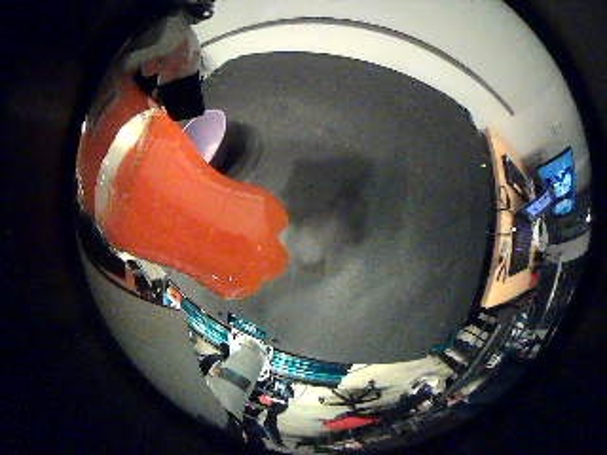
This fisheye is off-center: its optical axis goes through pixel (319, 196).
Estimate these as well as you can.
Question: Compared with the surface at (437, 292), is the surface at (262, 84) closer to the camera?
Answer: No

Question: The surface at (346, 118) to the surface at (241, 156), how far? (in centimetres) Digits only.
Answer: 28.6

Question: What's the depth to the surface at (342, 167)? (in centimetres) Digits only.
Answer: 30.6

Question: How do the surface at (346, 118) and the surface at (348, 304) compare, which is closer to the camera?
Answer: surface at (348, 304)

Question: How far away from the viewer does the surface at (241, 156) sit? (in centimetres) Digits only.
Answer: 31.1

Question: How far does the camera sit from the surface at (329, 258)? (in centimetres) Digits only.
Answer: 24.8

